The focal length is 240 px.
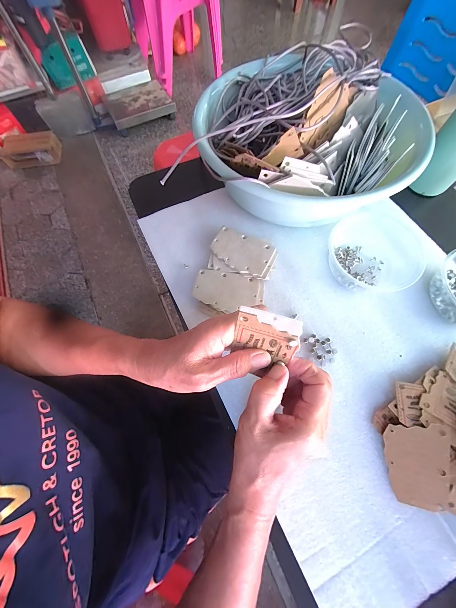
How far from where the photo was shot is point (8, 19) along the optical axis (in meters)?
1.158

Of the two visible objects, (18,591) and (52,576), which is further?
(52,576)

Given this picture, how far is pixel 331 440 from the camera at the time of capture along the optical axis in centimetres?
25.9

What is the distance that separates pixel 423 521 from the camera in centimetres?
23.2

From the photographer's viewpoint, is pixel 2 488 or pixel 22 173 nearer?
pixel 2 488

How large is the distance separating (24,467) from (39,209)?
1.603 meters

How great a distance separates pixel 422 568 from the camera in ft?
0.721

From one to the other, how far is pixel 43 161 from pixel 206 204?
175.5 cm

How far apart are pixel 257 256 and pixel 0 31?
6.407ft

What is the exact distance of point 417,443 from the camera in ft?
0.796

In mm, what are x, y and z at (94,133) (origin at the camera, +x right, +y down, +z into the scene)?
(-894, -1148, 1588)

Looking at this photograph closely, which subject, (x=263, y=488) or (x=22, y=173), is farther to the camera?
(x=22, y=173)

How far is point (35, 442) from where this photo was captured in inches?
7.73

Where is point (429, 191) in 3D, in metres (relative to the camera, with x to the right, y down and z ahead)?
(0.327, -0.184, 0.386)

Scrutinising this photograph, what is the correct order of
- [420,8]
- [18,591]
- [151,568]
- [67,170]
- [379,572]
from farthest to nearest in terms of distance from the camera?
[67,170], [420,8], [151,568], [379,572], [18,591]

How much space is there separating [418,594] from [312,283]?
31.3 cm

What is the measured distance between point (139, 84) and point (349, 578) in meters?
2.339

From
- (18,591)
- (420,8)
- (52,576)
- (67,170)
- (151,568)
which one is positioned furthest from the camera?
(67,170)

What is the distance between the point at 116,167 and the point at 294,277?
1653 mm

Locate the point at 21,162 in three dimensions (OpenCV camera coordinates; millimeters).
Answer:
(-1298, -894, 1489)

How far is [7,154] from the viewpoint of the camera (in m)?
1.479

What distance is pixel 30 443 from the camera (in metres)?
0.193

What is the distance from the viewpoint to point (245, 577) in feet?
0.620
